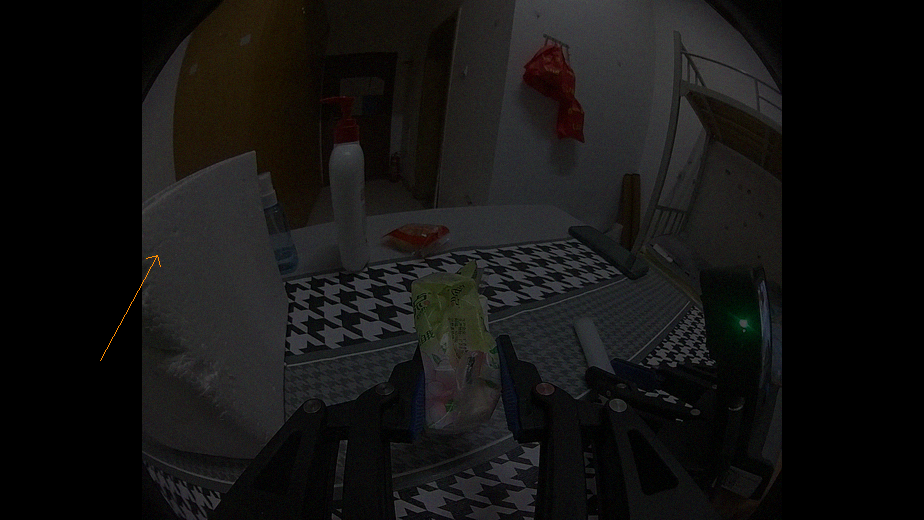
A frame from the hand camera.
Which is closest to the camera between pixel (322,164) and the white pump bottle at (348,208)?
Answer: The white pump bottle at (348,208).
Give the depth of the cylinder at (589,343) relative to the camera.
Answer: 0.203 metres.
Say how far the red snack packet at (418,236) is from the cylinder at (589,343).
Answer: 0.239 metres.
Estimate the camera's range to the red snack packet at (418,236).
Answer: 0.314 metres.
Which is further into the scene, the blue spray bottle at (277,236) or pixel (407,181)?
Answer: Pixel (407,181).
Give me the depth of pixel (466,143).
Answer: 1.451 metres.
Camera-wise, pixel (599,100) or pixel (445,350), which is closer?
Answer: Pixel (445,350).
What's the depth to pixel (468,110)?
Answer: 1.343 metres.
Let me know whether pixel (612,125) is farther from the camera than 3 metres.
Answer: No.
